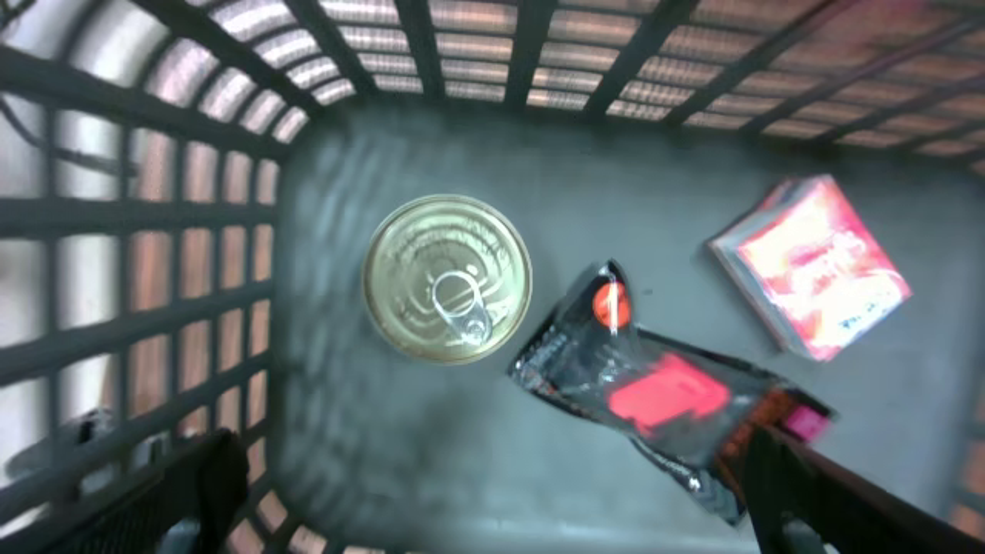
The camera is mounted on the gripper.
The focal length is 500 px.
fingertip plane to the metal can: 131 mm
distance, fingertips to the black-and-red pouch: 179 mm
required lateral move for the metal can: left
